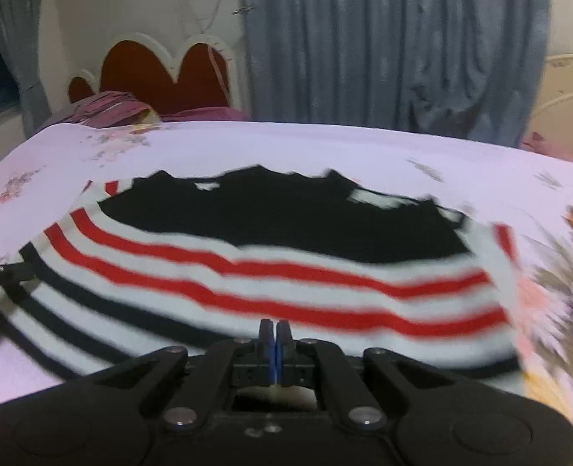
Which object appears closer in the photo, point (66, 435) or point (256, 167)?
point (66, 435)

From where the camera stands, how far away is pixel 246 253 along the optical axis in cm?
25.5

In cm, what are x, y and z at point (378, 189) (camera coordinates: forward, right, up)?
(35.3, 10.7, 5.1)

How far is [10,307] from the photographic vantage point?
209 millimetres

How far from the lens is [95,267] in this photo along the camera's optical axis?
252mm

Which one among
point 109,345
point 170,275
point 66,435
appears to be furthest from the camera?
point 170,275

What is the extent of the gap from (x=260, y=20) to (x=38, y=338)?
1619 millimetres

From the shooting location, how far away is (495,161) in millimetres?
410

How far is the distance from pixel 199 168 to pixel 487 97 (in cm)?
138.5

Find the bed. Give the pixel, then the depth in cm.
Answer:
(239, 144), 48.2 cm

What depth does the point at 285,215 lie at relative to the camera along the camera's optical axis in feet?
1.003

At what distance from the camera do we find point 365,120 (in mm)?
1487

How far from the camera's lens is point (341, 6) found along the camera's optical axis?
1176 millimetres

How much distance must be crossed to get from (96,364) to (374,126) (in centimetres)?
156.5

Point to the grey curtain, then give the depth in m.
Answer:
(386, 43), 1.226 m

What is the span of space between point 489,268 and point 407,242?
0.078 m

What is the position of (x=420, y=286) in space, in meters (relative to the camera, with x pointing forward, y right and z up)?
(0.216, 0.100, -0.039)

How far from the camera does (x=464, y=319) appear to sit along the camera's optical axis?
0.606 feet

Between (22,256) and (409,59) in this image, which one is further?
(409,59)
